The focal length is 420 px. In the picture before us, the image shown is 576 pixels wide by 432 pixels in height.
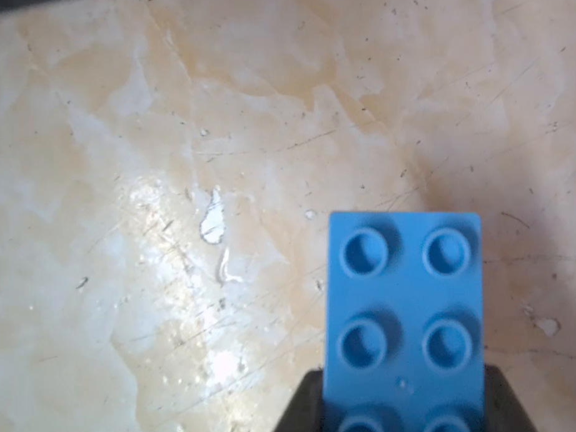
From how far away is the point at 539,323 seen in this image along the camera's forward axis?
0.130m

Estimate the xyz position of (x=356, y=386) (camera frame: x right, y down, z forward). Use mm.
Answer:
(14, 30, 84)

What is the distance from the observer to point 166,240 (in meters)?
0.160

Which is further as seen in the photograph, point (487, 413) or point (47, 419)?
point (47, 419)

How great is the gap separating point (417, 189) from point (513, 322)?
0.053 m

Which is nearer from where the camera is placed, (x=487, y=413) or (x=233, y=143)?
(x=487, y=413)

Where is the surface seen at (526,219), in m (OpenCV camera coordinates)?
(0.081, 0.002, 0.130)

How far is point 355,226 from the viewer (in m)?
0.087

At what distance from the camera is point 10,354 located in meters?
0.173

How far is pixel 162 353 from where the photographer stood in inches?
6.33

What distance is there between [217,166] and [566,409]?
14.1 centimetres

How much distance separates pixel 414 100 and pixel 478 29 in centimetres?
3.4

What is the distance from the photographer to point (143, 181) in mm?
162

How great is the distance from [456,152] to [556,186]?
3.7 centimetres

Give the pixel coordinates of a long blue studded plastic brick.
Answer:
[404, 291]

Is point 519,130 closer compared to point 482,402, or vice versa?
point 482,402

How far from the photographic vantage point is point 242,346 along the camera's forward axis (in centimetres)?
15.4

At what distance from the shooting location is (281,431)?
0.270ft
